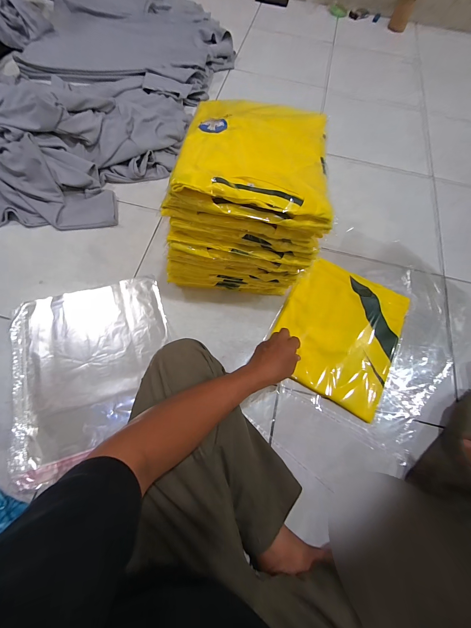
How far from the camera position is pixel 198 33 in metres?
1.054

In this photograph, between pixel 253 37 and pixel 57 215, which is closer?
pixel 57 215

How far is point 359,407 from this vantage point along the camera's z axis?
565 millimetres

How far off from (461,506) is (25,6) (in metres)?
2.072

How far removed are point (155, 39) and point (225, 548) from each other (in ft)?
5.489

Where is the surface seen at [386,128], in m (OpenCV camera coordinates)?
(0.631, -0.775, 1.080)

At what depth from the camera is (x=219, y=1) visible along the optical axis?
143.7 cm

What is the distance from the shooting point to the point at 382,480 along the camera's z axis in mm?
510

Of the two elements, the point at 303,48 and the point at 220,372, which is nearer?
the point at 220,372

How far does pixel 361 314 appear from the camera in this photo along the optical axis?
2.037 ft

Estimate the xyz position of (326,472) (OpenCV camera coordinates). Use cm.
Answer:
(18.2, 31.8, 51.8)

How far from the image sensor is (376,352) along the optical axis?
0.589 metres

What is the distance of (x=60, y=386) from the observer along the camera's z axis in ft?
1.782

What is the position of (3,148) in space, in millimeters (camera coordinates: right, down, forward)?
(-603, -430, 671)

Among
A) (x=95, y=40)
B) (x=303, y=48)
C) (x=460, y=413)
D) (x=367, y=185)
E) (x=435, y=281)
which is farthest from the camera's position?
(x=303, y=48)

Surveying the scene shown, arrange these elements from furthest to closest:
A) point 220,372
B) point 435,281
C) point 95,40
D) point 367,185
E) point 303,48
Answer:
point 303,48, point 95,40, point 367,185, point 435,281, point 220,372

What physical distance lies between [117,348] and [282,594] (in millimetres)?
503

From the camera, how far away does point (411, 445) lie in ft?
1.788

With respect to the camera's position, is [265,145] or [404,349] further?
[404,349]

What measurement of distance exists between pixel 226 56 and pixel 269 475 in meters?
1.509

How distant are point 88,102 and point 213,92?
20.88 inches

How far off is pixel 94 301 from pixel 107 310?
4.5cm

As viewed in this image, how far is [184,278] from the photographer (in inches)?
22.71
